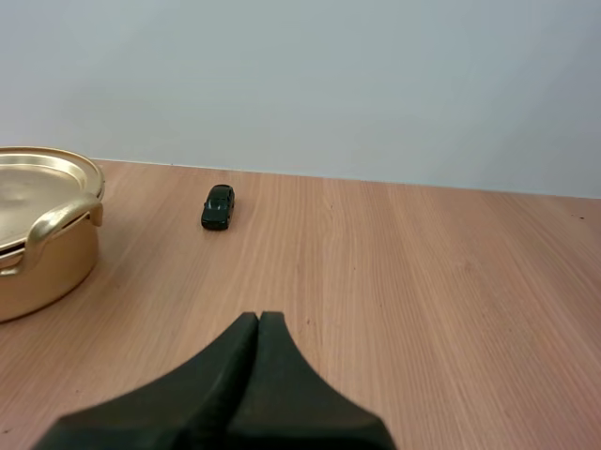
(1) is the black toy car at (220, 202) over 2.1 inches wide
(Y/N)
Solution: N
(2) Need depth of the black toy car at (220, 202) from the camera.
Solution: The estimated depth of the black toy car at (220, 202) from the camera is 15.1 inches.
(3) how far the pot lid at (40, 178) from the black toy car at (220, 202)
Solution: The pot lid at (40, 178) and the black toy car at (220, 202) sit about 6.1 inches from each other.
